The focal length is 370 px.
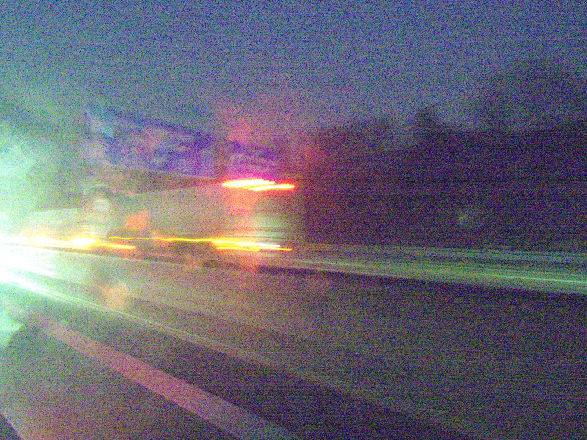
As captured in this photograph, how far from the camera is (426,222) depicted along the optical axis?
3190cm

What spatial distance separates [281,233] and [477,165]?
27068 mm

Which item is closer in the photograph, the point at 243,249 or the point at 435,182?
the point at 243,249

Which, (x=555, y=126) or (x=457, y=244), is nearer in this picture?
(x=457, y=244)

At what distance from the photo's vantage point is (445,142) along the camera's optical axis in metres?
39.4

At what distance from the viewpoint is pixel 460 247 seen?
27.6 metres

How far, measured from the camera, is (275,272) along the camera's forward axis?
589 inches

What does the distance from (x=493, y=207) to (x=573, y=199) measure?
5.00m

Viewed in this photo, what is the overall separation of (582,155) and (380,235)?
16547 mm

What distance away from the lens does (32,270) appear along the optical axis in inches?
347

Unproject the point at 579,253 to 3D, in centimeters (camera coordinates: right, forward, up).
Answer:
(1530, 2075, -173)

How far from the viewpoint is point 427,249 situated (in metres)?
25.5

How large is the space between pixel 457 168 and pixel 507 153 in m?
4.62

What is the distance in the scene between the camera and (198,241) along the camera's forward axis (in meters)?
18.2

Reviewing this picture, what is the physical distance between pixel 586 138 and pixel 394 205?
16.5m

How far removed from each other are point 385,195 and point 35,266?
33.0 metres

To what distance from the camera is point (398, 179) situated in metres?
41.2

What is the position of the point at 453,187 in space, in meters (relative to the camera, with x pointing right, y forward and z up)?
(14.94, 35.48, 2.92)

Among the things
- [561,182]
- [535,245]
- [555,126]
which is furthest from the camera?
[555,126]

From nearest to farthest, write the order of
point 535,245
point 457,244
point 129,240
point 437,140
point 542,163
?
point 129,240, point 535,245, point 457,244, point 542,163, point 437,140

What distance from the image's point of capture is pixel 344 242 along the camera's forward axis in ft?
113

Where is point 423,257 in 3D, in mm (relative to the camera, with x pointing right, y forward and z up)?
(9537, 27728, -2724)

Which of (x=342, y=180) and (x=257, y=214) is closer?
(x=257, y=214)
